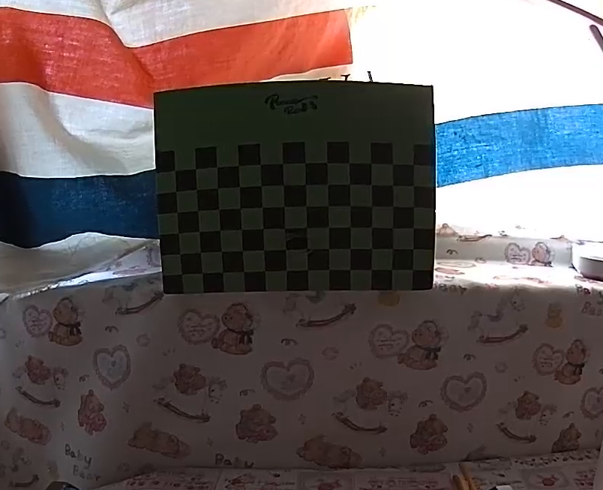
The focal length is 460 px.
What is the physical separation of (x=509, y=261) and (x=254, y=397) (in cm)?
27.4

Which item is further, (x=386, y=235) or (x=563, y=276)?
(x=563, y=276)

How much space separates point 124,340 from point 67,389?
0.071m

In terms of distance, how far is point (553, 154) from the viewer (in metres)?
0.421

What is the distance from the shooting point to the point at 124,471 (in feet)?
1.014

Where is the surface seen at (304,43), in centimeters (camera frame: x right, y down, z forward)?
(0.4, -18.6, 39.2)

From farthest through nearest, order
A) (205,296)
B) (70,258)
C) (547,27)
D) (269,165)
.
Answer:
(547,27) > (70,258) > (205,296) > (269,165)

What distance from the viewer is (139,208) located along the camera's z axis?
360mm

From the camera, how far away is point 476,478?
29.9 cm

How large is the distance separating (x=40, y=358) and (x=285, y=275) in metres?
0.206

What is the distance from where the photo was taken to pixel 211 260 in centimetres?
28.5

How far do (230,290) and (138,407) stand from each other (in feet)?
0.393

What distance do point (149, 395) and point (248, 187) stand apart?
0.167 m

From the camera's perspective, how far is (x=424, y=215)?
0.283 meters

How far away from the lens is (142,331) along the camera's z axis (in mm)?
308

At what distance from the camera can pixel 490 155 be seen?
41.9 cm

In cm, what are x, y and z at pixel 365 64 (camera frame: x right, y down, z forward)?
(6.4, -18.5, 43.7)

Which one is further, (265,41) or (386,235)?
(265,41)

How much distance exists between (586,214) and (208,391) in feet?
1.351

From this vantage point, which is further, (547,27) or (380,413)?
(547,27)

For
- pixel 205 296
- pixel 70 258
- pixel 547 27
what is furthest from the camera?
pixel 547 27

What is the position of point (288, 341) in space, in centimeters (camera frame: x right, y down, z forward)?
(-0.9, 6.6, 31.0)

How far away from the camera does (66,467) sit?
0.310 m
